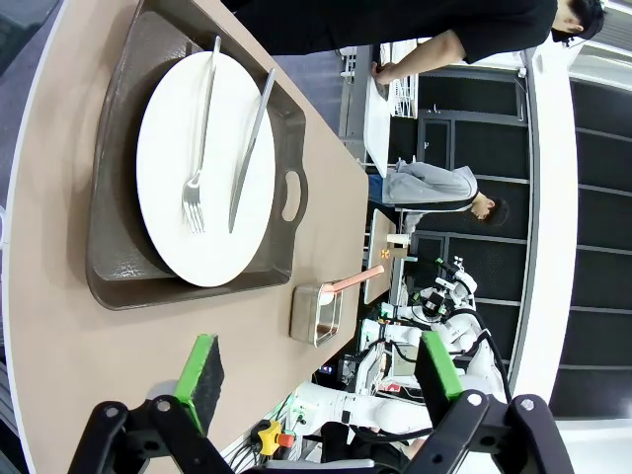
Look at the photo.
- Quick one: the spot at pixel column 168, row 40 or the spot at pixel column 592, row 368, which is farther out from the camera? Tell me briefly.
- Farther: the spot at pixel column 592, row 368
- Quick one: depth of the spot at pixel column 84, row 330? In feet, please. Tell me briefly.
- 0.8 feet.
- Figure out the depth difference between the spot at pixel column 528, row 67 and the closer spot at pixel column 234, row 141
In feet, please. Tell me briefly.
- 10.8 feet more distance.
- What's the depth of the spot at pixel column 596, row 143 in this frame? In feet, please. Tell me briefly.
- Close to 11.0 feet.
